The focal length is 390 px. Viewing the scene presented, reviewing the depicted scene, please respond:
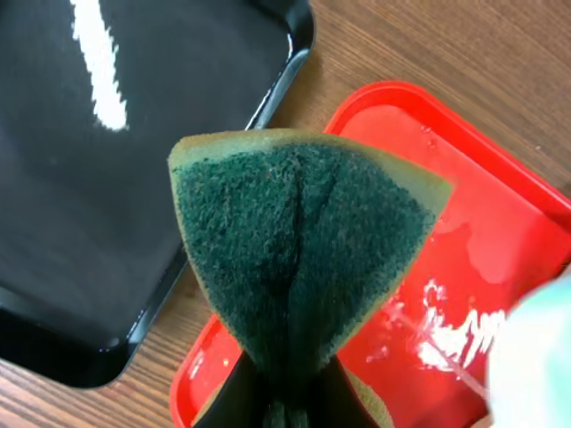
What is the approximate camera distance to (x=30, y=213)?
25.3 centimetres

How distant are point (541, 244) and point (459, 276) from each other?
3.00 inches

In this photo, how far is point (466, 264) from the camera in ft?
1.004

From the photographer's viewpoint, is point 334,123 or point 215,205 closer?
point 215,205

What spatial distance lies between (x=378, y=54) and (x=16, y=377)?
0.344 m

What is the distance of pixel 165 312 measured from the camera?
0.911ft

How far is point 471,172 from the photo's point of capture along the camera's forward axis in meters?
0.296

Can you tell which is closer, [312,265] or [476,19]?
[312,265]

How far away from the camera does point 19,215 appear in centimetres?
25.2

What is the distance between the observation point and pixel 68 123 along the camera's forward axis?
9.82 inches

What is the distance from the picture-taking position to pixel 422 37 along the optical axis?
0.921 feet

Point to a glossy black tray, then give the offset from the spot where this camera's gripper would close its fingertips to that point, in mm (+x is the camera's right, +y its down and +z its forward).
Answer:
(30, 178), offset (-165, -57, 155)

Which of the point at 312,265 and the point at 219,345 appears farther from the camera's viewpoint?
the point at 219,345

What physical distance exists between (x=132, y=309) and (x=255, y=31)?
20.8 cm

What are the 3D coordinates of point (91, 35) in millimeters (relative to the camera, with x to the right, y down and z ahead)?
(-123, -114, 245)

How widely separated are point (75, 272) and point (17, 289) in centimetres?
3.9

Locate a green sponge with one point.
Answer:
[302,251]

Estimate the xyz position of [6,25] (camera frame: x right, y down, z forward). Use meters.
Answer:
(-0.171, -0.116, 0.237)

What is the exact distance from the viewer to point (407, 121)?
283mm
